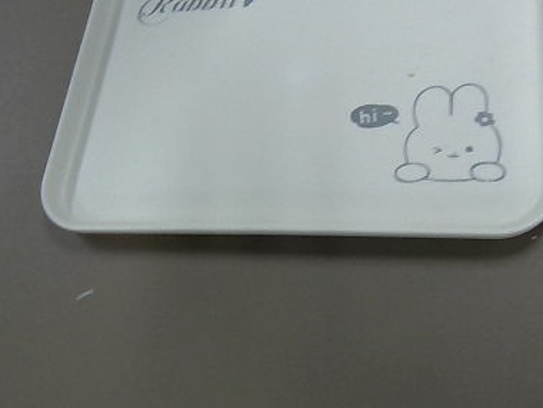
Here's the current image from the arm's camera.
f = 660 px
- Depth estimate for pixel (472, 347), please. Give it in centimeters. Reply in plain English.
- Around 31.9 cm.
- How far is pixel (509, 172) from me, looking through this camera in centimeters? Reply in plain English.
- Around 34.7 cm.
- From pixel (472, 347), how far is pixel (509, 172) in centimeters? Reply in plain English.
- The distance is about 9.7 cm.
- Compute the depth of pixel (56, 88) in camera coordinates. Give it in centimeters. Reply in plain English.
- Roughly 47.3 cm from the viewpoint.
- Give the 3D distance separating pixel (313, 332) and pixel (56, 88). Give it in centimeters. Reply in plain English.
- Straight line: 25.8 cm.
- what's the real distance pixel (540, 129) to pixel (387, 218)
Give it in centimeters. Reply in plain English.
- Just about 9.7 cm.
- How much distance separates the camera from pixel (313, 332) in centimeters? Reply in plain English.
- 34.7 cm, roughly.
